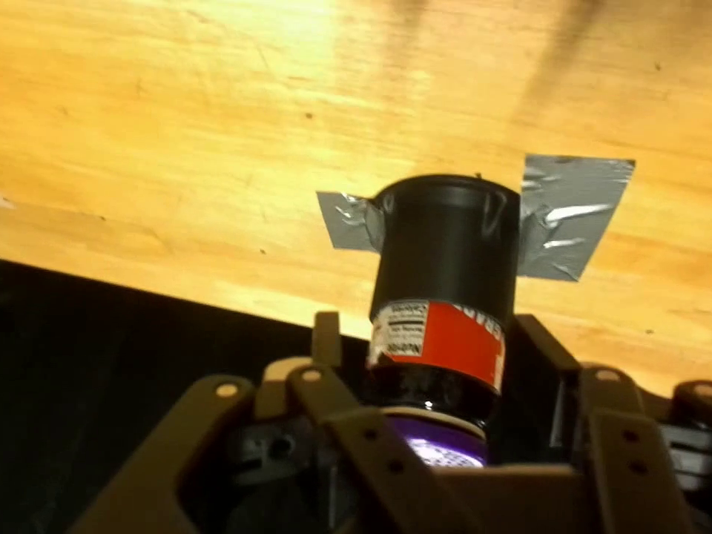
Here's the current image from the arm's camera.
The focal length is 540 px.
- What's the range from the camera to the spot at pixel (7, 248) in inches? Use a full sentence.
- The camera is separated from the spot at pixel (7, 248) by 21.6 inches.
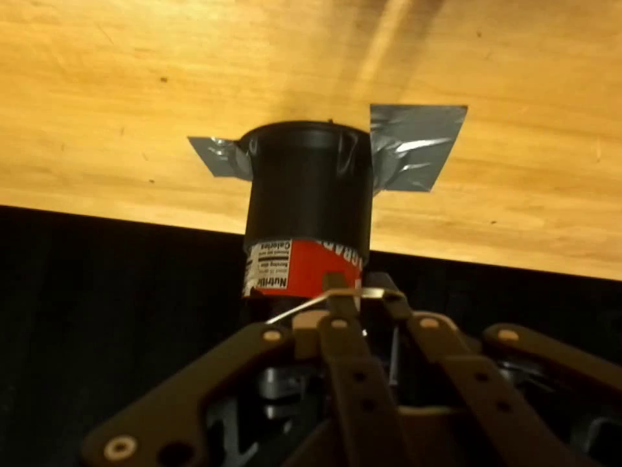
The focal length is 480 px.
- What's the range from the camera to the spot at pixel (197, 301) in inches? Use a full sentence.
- The camera is separated from the spot at pixel (197, 301) by 30.7 inches.
